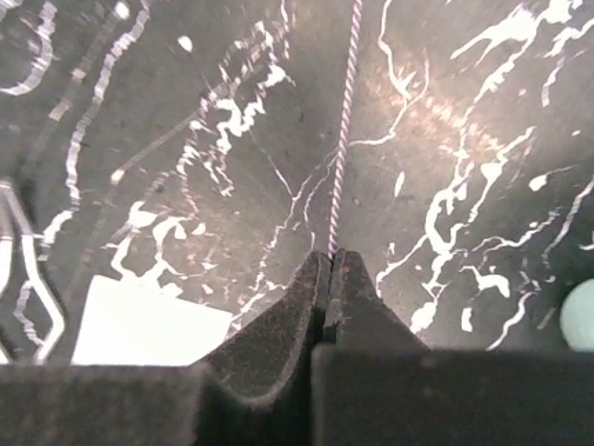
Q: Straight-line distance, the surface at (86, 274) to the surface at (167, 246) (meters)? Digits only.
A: 0.037
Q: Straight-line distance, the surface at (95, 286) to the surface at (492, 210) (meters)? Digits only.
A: 0.172
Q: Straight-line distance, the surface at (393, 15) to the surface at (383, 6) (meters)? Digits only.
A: 0.005
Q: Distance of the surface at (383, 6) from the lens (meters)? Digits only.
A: 0.229
